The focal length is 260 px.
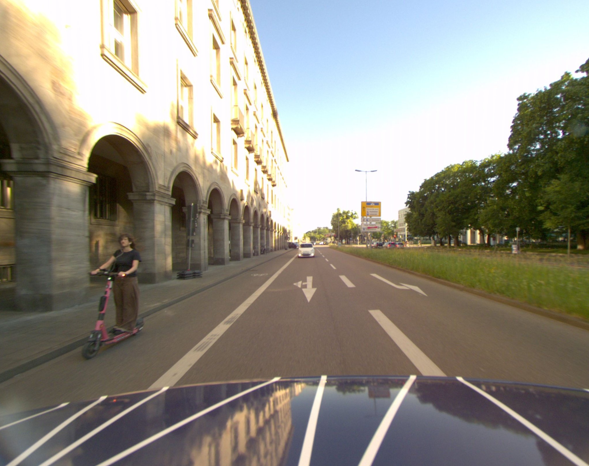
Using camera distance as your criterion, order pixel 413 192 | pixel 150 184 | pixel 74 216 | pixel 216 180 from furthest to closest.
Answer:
pixel 413 192, pixel 216 180, pixel 150 184, pixel 74 216

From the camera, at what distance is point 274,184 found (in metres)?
36.6

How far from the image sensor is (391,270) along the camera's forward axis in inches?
525

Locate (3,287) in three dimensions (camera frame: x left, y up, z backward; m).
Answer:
(8.43, -1.63, -8.69)

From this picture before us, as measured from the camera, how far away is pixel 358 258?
23192 mm

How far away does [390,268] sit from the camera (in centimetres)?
1368

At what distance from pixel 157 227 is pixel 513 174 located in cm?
3523

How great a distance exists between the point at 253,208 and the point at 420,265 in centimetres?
1712

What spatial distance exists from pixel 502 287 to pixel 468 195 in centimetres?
4381

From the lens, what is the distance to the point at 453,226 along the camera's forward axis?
43.1m

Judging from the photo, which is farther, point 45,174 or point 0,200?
point 0,200

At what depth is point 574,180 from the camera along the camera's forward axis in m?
21.4

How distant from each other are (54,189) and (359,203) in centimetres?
2210

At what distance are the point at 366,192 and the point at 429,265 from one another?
17636mm

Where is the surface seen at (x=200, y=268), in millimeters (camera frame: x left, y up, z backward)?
(4489, -1761, -13350)

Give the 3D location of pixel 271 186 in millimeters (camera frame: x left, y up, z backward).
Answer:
(2890, 6075, -35869)

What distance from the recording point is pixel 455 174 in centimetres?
4372

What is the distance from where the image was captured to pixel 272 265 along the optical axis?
19.2 meters

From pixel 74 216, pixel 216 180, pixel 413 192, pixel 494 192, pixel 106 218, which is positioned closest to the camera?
pixel 74 216

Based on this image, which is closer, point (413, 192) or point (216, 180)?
point (216, 180)

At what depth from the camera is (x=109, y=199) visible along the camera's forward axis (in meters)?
12.6

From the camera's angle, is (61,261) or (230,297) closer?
(61,261)

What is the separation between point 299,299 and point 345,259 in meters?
15.9
